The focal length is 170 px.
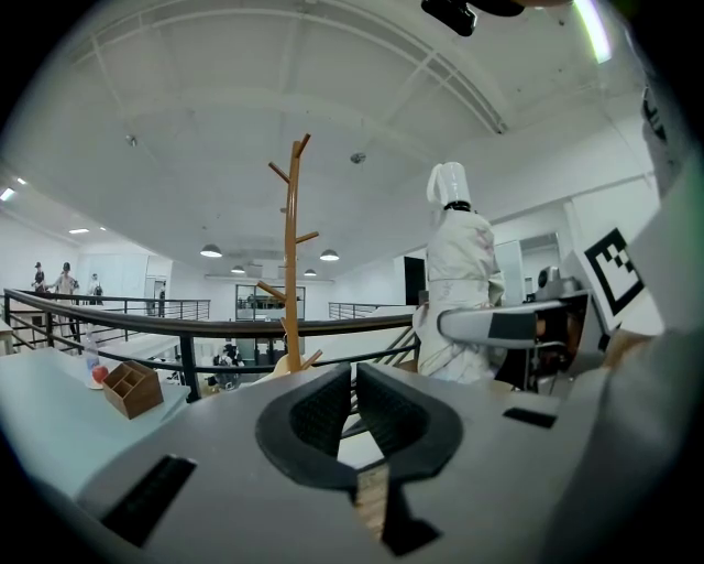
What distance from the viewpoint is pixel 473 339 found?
11.7 cm

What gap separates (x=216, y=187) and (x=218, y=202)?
1.849 feet

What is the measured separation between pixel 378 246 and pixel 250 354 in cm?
864.7

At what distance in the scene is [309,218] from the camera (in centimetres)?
483.2

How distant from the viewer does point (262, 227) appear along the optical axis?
5006mm

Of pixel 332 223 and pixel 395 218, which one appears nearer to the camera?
pixel 395 218

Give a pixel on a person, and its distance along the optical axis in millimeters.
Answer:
[455,285], 145 millimeters

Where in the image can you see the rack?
(290,277)

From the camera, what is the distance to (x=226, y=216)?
4023 millimetres

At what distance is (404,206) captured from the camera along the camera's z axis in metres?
3.669

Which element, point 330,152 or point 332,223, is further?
point 332,223

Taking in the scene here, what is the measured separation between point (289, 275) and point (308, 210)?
4.550 m

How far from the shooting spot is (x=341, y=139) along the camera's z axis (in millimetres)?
2284

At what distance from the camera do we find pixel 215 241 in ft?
16.872

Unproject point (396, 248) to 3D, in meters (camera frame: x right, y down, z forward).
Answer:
(1.138, -0.833, 4.052)

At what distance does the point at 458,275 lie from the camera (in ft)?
0.475

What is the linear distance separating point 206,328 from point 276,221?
495.3 cm

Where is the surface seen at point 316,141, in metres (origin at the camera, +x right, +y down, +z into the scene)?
(-0.589, -2.367, 2.295)

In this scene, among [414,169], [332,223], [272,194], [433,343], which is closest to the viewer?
[433,343]
